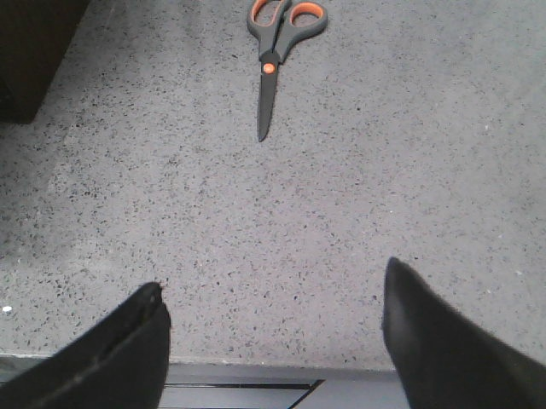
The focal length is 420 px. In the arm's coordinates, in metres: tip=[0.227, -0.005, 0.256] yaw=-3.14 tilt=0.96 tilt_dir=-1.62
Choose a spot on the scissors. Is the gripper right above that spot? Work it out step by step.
Scissors: pixel (277, 36)
Spot straight below the gripper: (263, 399)
Gap right in the image ≈ 0.014 m
Gap up in the image ≈ 0.319 m
Image right, in the arm's axes = (cos(yaw), sin(yaw)) = (cos(-3.14), sin(-3.14)) = (-1.000, -0.002)
Image up, in the arm's axes = (-sin(yaw), cos(yaw)) = (0.002, -1.000)
Move = gap right × image right + gap up × image up = 0.014 × (-1.000, -0.002) + 0.319 × (0.002, -1.000) = (-0.013, -0.319) m
New position = tip + move = (0.227, -0.005) + (-0.013, -0.319) = (0.214, -0.324) m
Distance to move = √((-0.013)² + (-0.319)²) = 0.319 m
Lined up (within 0.02 m)? 0.319 ≥ 0.02, so no
